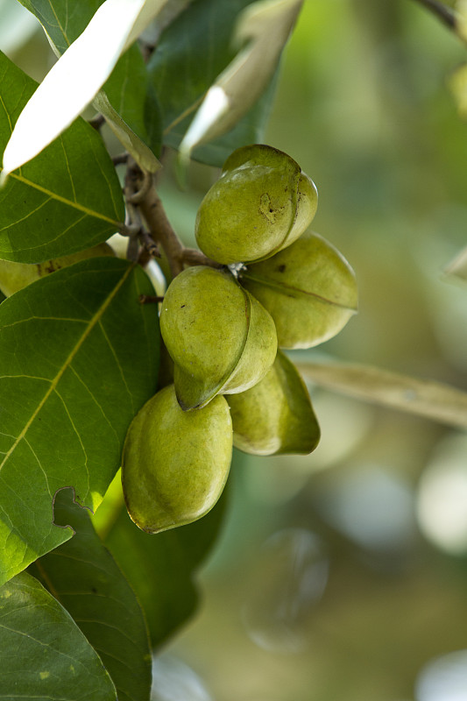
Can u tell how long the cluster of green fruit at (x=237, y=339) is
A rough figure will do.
I'd say 136 millimeters.

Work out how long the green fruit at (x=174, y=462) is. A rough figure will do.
Best guess, 53 millimeters.

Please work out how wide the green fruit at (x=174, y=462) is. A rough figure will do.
That'd be about 38 millimeters.

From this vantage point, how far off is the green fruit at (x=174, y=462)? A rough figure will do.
381 millimeters or so.

